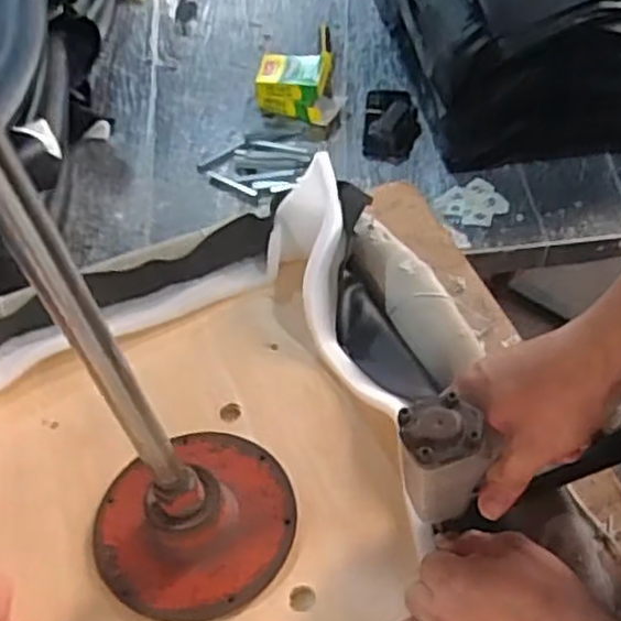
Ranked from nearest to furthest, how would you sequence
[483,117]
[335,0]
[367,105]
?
[483,117]
[367,105]
[335,0]

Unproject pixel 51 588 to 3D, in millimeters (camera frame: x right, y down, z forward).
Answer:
(-179, 197, 539)

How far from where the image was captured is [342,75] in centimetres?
141.9

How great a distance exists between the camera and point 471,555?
0.475 meters

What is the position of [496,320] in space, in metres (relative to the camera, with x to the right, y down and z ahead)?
(0.182, 0.011, 0.710)

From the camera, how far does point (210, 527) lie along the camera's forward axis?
1.722ft

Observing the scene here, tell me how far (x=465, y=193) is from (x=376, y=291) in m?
0.598

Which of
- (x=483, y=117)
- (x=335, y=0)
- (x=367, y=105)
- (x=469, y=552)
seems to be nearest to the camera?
(x=469, y=552)

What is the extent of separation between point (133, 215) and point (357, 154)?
38.0 cm

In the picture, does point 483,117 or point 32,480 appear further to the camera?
point 483,117

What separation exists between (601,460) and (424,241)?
1.080 feet

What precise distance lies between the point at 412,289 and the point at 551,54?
1.966 ft

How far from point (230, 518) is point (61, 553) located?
0.123 meters

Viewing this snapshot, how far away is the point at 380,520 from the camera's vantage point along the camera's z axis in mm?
551

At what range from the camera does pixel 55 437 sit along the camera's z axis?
62.8cm

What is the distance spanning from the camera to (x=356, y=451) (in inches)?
22.96

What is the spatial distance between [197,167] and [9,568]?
87.5 cm

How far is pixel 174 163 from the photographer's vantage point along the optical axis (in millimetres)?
1338

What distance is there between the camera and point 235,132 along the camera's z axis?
1353 millimetres

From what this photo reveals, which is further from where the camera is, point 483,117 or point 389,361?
point 483,117

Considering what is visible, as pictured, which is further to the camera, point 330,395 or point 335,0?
point 335,0

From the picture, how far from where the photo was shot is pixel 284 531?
547 mm

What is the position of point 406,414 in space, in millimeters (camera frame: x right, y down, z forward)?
(60, 64, 449)
